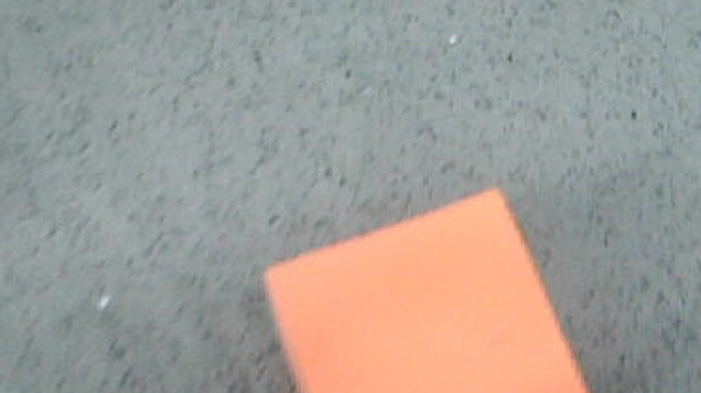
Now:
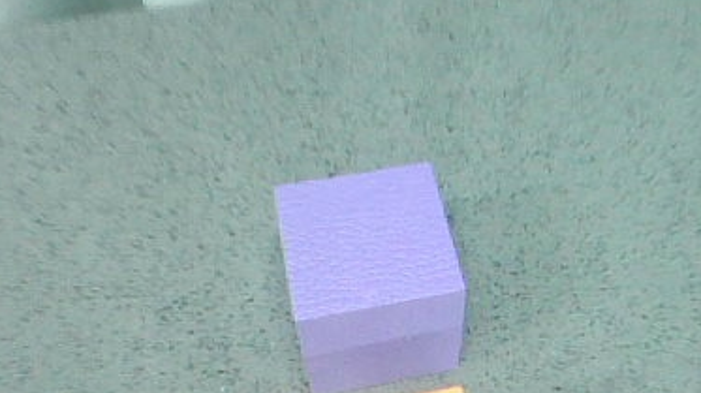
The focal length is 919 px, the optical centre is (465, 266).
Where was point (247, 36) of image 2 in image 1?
out of view
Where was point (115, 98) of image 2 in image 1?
out of view
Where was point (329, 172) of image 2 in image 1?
out of view
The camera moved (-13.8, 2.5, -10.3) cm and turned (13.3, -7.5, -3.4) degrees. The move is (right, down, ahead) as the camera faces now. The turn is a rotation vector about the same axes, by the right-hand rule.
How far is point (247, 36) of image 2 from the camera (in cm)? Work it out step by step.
In image 1: out of view, so can't triangulate
Depth ~ 46.8 cm
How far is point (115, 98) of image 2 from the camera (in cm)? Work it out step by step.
In image 1: out of view, so can't triangulate
Depth ~ 44.3 cm
